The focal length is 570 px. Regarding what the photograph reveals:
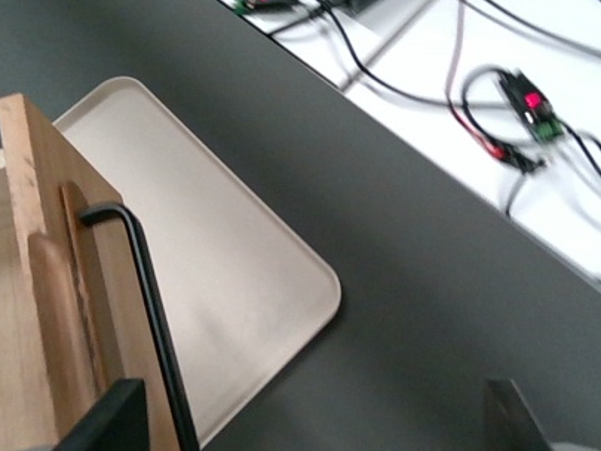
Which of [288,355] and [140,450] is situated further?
[288,355]

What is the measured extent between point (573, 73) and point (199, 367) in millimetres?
496

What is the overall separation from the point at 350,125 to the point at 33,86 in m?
0.377

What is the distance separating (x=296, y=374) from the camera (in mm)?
550

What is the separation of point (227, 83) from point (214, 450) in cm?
38.2

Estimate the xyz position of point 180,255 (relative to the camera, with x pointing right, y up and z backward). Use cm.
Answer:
(-12.2, -3.0, -60.1)

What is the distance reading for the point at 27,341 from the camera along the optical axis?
328 millimetres

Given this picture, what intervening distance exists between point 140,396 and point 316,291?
16.92 inches

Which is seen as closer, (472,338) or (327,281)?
(472,338)

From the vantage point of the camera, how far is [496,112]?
59.4cm

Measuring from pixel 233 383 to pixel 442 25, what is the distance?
447mm

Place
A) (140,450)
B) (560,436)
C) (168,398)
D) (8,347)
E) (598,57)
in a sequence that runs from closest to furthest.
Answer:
(140,450), (168,398), (8,347), (560,436), (598,57)

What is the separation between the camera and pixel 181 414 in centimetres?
22.1

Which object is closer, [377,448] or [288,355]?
[377,448]

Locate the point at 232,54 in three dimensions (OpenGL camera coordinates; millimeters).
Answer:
(-78, 199, -660)

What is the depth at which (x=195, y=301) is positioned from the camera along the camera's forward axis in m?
0.584

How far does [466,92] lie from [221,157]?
27.5cm

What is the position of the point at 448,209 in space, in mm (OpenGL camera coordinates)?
(151, 16, -570)

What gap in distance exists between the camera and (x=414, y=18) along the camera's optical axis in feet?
2.108

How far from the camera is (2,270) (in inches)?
13.41

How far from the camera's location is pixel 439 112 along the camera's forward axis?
60.4 cm

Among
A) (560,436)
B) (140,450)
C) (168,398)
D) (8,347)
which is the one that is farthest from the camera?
(560,436)

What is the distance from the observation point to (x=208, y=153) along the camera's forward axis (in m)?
0.626
